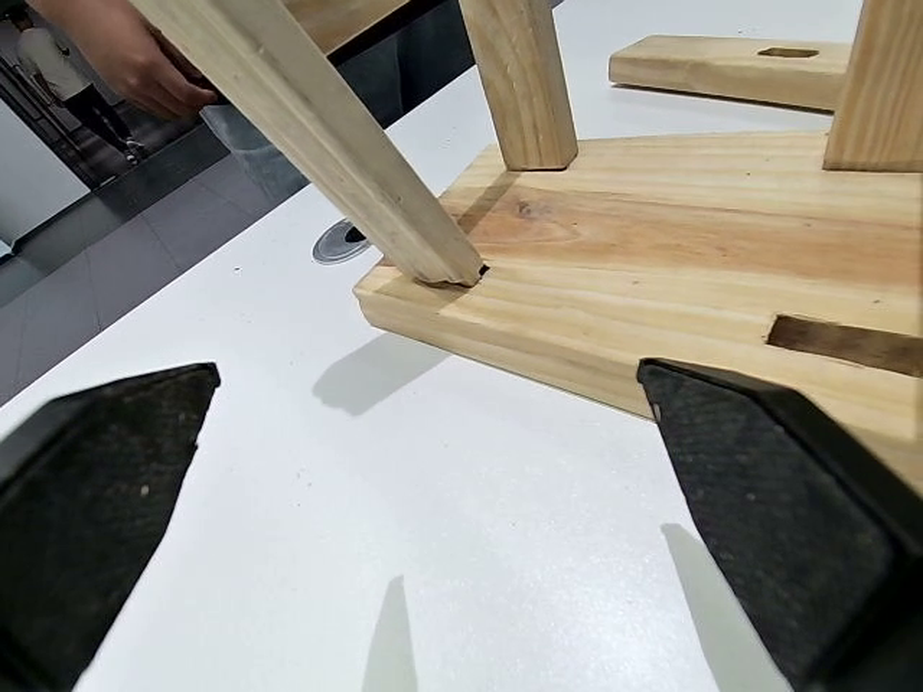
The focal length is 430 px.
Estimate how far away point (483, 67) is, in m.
0.220
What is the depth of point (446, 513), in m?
0.158
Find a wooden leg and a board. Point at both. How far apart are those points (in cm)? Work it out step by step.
Wooden leg: pixel (248, 43), depth ≈ 12.6 cm
Board: pixel (671, 245), depth ≈ 16.9 cm
Offset across the image ≈ 15.0 cm
Depth offset = 16.9 - 12.6 = 4.3 cm
Straight-line distance = √(offset across the image² + depth offset²) = √(15.0² + 4.3²) = 15.6 cm
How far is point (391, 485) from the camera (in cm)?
17.5
